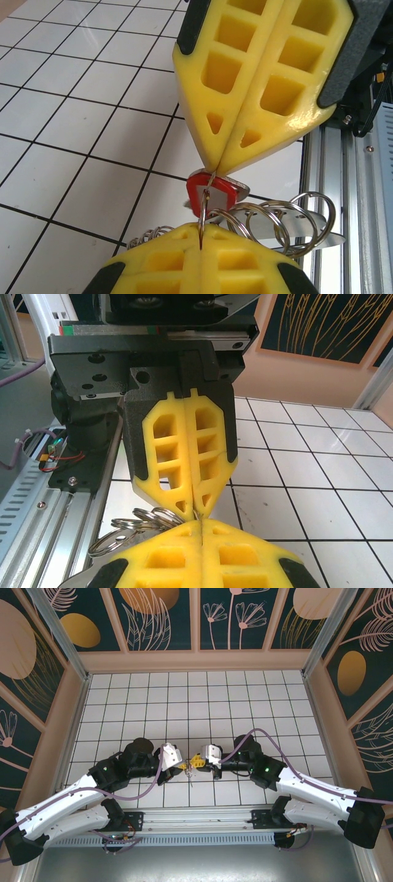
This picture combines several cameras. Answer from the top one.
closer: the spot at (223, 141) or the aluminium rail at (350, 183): The spot at (223, 141).
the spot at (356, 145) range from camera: 33.9 centimetres.
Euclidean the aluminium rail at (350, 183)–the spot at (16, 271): 42.1 centimetres.
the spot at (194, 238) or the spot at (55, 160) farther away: The spot at (55, 160).
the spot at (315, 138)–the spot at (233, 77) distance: 31.7 centimetres.
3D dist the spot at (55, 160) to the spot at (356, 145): 43.6 centimetres.
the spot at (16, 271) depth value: 28.0 centimetres.
